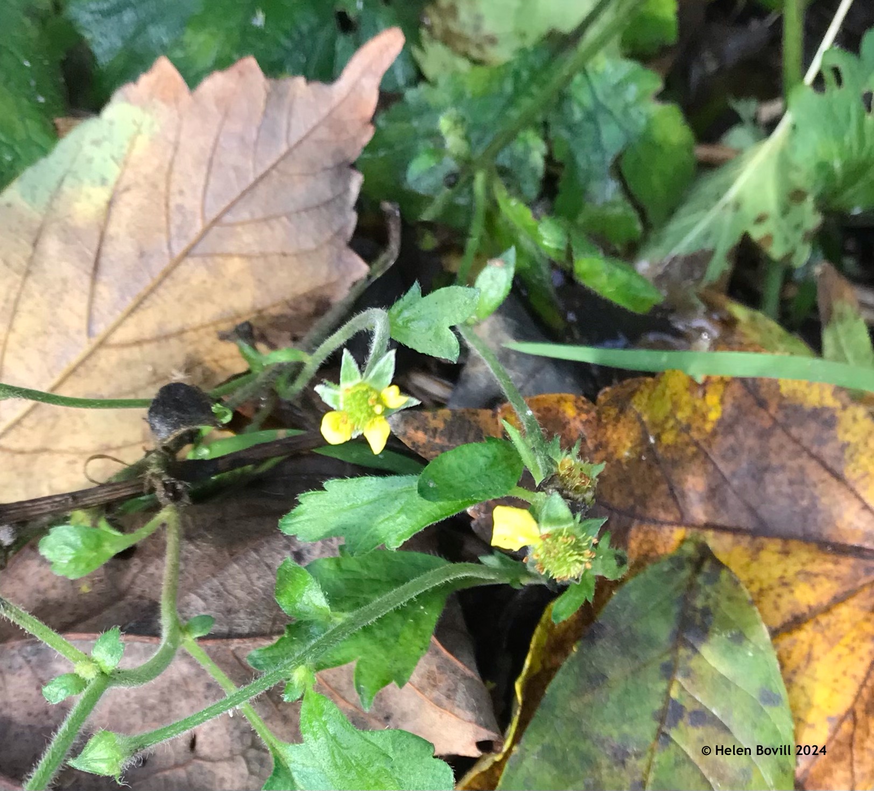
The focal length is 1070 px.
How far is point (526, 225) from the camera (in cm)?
17.1
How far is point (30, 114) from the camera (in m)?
0.165
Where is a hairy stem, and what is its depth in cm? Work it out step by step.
Location: (323, 647)
Opposite edges: (127, 752), (504, 570)
Apparent span = √((504 - 127)² + (752 - 570)²) = 419 px
Physical span ≈ 5.3 cm
Distance = focal length × physical span / apparent span = 1070 × 5.3 / 419 = 13.5 cm
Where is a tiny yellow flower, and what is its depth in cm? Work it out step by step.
Location: (363, 413)
Opposite edges: (322, 427), (413, 398)
Apparent span = √((413 - 322)² + (427 - 398)²) = 96 px
Physical span ≈ 1.3 cm
Distance = focal length × physical span / apparent span = 1070 × 1.3 / 96 = 14.5 cm
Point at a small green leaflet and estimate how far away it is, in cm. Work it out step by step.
Location: (366, 512)
Opposite edges: (281, 519), (478, 501)
Apparent span = √((478 - 281)² + (519 - 501)²) = 198 px
Physical span ≈ 2.6 cm
Distance = focal length × physical span / apparent span = 1070 × 2.6 / 198 = 14.1 cm
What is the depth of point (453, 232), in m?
0.183
